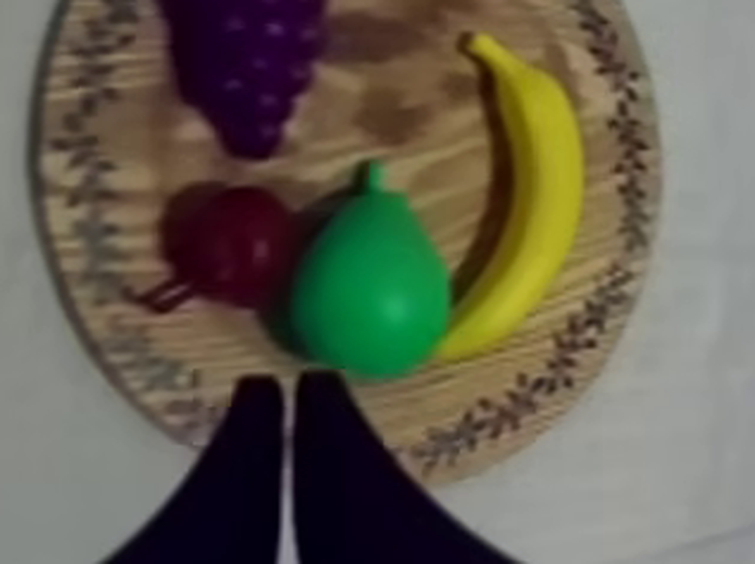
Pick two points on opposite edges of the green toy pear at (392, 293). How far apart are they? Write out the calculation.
Actual span ~ 6.8 cm
Edges: (314, 239), (445, 331)
Apparent span = sqrt((445 - 314)**2 + (331 - 239)**2) = 160 px
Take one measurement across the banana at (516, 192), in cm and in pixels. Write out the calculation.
Actual span ~ 13.2 cm
Edges: (503, 337), (529, 65)
Apparent span = sqrt((529 - 503)**2 + (337 - 65)**2) = 273 px
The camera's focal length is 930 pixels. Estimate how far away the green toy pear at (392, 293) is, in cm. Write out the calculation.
Distance = focal length * actual span / apparent span = 930 * 6.8 / 160 = 39.5 cm
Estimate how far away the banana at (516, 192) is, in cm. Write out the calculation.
Distance = focal length * actual span / apparent span = 930 * 13.2 / 273 = 45.0 cm
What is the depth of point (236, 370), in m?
0.405
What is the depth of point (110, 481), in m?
0.388
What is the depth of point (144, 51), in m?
0.400
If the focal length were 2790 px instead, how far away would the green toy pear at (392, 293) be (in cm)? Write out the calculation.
Distance = focal length * actual span / apparent span = 2790 * 6.8 / 160 = 118.6 cm
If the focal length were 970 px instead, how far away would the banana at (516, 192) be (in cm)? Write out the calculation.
Distance = focal length * actual span / apparent span = 970 * 13.2 / 273 = 46.9 cm
